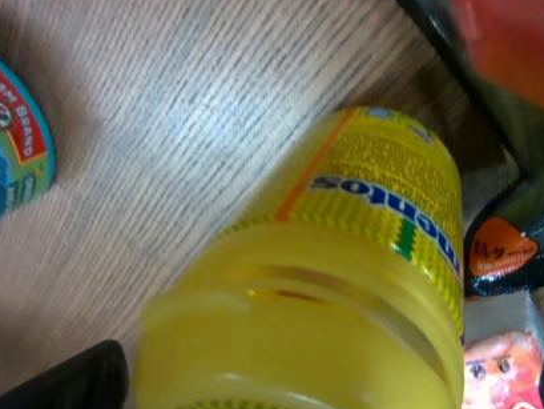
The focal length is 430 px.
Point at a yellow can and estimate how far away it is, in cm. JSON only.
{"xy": [301, 351], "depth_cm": 5.5}
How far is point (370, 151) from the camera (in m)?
0.10
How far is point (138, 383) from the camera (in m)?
0.07
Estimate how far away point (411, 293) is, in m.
0.07
